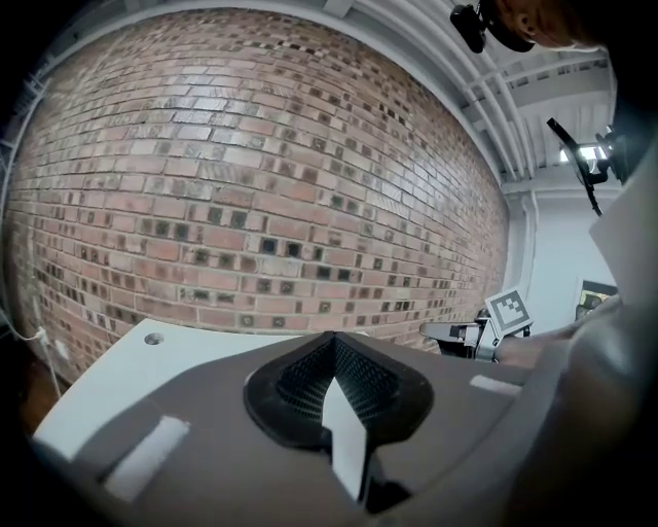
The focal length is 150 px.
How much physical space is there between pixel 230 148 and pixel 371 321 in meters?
0.802

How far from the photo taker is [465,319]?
107.9 cm

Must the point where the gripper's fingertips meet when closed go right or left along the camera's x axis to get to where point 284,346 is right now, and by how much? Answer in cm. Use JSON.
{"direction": "left", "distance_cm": 3.6}

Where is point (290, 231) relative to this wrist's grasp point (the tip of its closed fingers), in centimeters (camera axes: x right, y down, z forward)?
(-12.8, -14.3, 34.6)

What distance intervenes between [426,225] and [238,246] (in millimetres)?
807

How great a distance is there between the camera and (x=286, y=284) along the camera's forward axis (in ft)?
1.546

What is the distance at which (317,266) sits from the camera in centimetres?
50.3

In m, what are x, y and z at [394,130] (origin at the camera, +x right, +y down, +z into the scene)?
(0.295, -0.604, 0.562)

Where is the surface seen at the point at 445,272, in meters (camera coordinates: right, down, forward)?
(0.702, 0.070, 0.818)

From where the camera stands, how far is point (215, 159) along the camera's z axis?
1.115ft

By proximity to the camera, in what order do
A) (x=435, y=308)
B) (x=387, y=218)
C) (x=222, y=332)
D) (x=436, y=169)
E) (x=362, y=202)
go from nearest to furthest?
(x=222, y=332) < (x=362, y=202) < (x=387, y=218) < (x=436, y=169) < (x=435, y=308)

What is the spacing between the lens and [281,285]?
46.5cm

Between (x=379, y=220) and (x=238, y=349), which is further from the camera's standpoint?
(x=379, y=220)

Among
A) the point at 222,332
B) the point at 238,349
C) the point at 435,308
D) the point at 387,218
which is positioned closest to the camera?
the point at 238,349

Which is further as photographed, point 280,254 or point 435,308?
point 435,308

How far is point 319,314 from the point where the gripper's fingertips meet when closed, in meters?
0.441

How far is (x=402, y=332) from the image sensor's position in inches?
28.37

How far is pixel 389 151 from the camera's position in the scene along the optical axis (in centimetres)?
56.2

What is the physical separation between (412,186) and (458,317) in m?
1.088

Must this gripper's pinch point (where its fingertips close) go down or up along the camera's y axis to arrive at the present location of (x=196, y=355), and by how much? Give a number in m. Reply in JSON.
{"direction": "down", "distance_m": 0.183}

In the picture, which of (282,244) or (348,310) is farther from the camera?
(348,310)

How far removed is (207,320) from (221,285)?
126 millimetres

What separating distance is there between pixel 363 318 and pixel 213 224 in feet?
2.031

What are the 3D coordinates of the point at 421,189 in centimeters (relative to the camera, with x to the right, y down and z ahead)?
(44.3, -34.7, 65.8)

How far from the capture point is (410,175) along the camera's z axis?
622mm

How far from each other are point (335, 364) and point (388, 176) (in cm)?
67.5

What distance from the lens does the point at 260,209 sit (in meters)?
0.414
